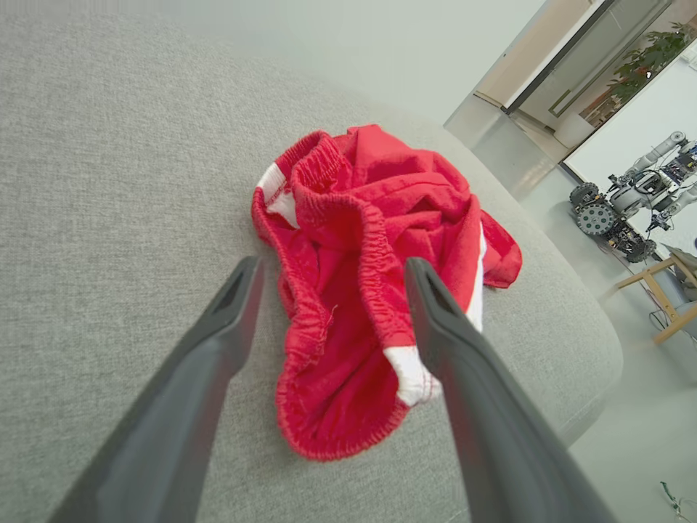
viewer distance to point (436, 426) (inches): 8
point (608, 46) distance from viewpoint (inches): 160
Distance (point (642, 195), point (382, 59)) (inches): 93
